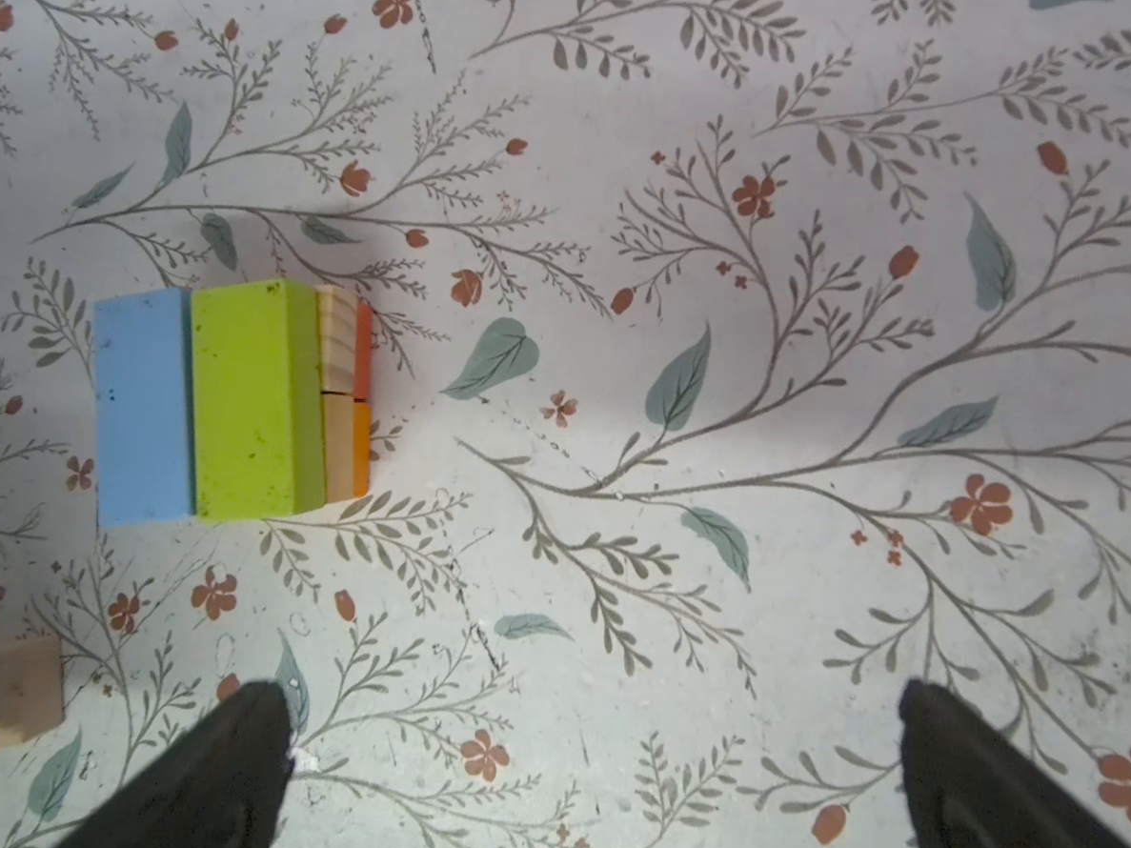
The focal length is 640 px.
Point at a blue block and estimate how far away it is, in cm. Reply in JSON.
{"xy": [141, 327], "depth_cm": 18.1}
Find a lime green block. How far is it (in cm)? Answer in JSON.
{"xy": [255, 382], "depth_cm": 17.3}
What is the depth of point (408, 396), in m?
0.212
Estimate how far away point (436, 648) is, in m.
0.203
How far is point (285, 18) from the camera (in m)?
0.234
